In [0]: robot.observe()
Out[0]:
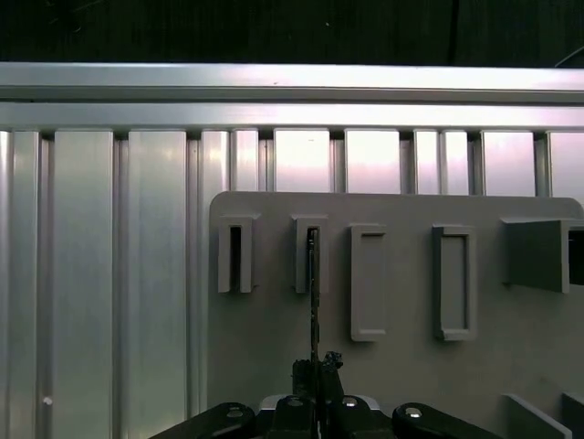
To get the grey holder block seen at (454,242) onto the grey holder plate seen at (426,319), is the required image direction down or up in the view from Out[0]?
down
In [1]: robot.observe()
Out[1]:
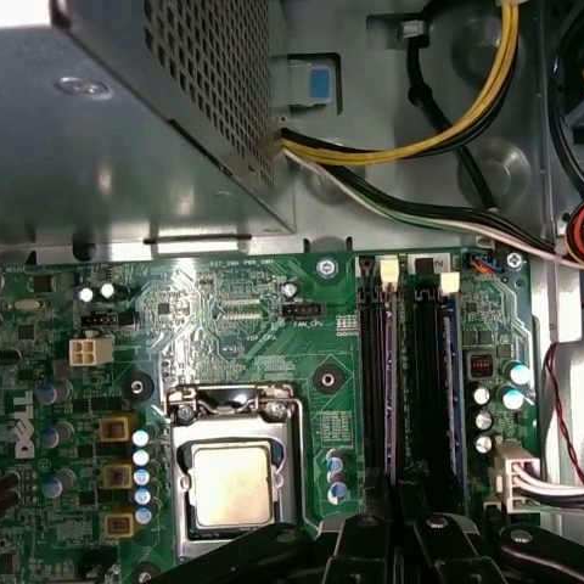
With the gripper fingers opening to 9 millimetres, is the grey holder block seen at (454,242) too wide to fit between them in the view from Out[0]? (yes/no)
yes
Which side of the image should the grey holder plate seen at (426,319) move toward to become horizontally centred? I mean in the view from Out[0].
left
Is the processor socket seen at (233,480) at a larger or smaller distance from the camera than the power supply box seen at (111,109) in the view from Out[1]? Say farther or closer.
farther
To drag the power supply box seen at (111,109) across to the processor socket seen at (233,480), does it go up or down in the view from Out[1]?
down
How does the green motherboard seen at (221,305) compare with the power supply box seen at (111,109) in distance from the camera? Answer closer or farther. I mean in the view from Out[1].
farther
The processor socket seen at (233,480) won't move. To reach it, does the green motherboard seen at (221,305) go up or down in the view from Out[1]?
down
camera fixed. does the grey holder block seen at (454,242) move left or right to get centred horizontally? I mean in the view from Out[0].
left
